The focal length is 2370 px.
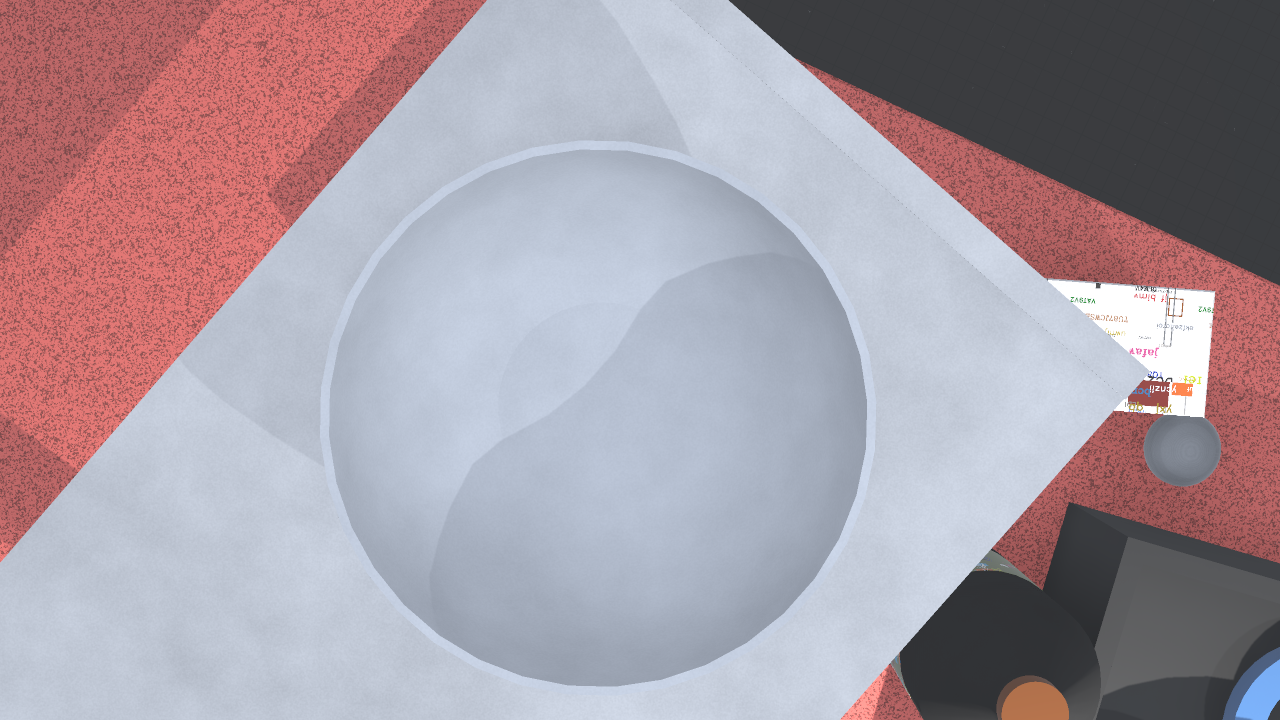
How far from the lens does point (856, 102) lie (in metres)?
1.350

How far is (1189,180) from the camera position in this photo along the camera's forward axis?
2121 mm

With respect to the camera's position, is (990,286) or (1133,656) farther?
(1133,656)

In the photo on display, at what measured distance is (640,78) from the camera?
84.8 centimetres

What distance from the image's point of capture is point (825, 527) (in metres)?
0.800

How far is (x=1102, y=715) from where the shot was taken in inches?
53.61

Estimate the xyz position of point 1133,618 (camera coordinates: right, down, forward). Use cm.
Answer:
(28.3, 14.8, 135.9)

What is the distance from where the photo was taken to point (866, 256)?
85.1 cm

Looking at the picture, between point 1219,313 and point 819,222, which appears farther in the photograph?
point 1219,313

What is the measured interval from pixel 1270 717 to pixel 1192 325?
0.996 feet

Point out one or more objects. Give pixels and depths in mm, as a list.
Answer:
- ball (1182, 449): 1315 mm

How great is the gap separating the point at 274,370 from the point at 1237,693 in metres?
0.709

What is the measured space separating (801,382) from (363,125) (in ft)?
1.924

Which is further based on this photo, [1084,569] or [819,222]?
[1084,569]

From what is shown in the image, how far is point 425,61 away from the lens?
53.18 inches

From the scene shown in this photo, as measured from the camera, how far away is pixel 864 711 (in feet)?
4.480

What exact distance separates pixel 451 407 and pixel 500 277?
5.0 centimetres

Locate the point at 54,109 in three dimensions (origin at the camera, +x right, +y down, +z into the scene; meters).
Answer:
(-0.335, -0.143, 1.353)
